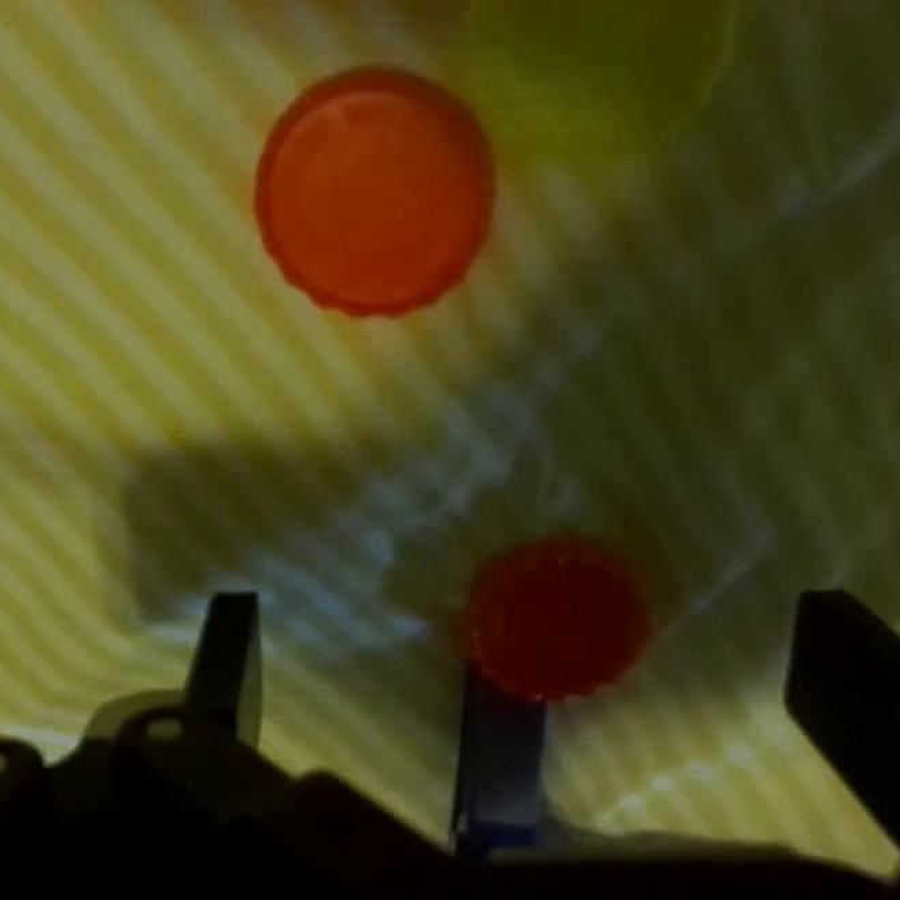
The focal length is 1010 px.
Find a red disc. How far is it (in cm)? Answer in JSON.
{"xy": [560, 620], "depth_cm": 17.1}
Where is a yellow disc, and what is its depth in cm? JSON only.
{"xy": [602, 67], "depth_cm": 12.3}
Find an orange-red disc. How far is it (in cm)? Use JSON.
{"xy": [373, 191], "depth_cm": 13.4}
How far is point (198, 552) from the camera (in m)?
0.17
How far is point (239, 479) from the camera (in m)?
0.16
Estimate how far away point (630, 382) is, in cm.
14.9
